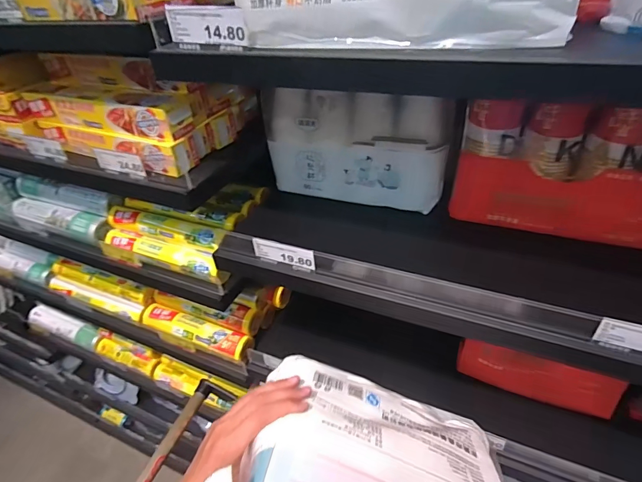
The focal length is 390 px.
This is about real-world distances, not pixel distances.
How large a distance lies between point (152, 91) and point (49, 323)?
101.4 centimetres

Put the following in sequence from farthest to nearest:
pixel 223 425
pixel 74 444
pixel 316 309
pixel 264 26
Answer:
pixel 74 444 → pixel 316 309 → pixel 223 425 → pixel 264 26

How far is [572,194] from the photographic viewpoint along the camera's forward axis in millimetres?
526

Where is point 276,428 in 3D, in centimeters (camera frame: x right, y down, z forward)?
(-4.4, 18.3, 38.8)

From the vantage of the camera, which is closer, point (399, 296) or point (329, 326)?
point (399, 296)

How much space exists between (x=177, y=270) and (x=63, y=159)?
24.8 cm

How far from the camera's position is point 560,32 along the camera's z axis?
0.924 feet

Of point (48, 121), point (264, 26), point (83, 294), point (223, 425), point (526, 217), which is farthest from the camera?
point (83, 294)

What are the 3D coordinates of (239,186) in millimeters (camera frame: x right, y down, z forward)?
(-158, -106, 741)

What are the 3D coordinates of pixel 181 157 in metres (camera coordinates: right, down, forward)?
(-0.195, -0.117, 0.537)

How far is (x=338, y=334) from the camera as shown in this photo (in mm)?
1240

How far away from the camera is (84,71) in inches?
23.67

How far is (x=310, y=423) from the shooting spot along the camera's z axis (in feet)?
1.303

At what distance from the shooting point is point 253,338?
2.639 feet

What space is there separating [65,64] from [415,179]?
1.893ft

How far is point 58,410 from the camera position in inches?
65.47

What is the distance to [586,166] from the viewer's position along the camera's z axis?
1.587 feet

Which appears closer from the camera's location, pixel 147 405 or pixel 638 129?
pixel 638 129

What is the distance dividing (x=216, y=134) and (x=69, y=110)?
22.4 centimetres

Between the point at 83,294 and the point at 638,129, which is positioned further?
the point at 83,294

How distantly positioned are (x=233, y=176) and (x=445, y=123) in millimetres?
391

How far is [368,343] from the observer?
4.122 feet

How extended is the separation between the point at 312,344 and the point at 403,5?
40.85 inches
